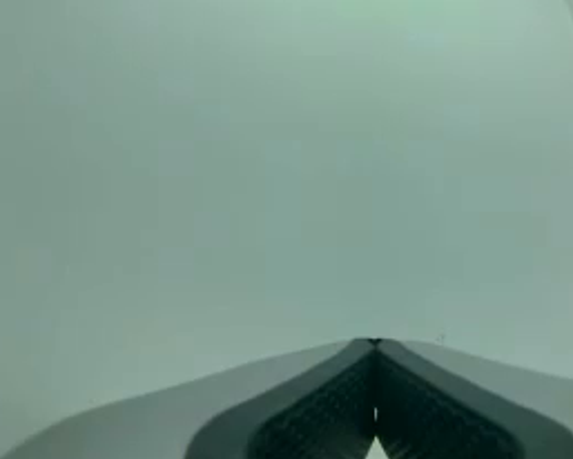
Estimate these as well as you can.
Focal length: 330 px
Query: Which object has the greater depth, point (460, 355) or point (297, 16)?
Result: Point (297, 16) is deeper.
Query: For the log: distance between point (273, 368) and point (237, 357)? In millimetres, please.
Result: approx 56 mm
Query: I'd like the distance from the camera to point (273, 368). In millimetres, please.
Result: I'd estimate 511 mm.
Query: For this image, determine the depth of point (460, 226). In millimetres, please.
Result: Its depth is about 533 mm.
Query: What's the range from the camera to point (482, 313)? In millimetres, please.
Result: I'd say 510 mm.
Query: How far away from the viewer does point (237, 357) sit? In millimetres, please.
Result: Approximately 519 mm.
Query: How far into the scene is point (273, 114), counting from the camera? In millimetres, please.
Result: About 576 mm from the camera.
